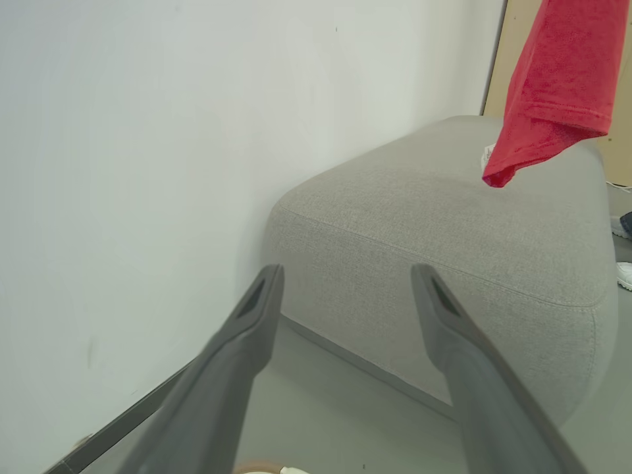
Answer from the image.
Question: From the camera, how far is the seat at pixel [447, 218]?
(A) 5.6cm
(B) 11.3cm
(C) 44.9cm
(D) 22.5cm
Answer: C

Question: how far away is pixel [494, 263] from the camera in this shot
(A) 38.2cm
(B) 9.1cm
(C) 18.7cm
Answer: A

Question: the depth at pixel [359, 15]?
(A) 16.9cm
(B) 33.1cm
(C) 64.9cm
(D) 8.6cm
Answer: C

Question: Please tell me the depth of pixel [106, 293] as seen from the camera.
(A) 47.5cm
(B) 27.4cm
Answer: A

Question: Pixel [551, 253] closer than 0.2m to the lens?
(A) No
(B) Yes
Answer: A

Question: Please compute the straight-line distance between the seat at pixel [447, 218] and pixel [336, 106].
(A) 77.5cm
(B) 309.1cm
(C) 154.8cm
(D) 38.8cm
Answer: D

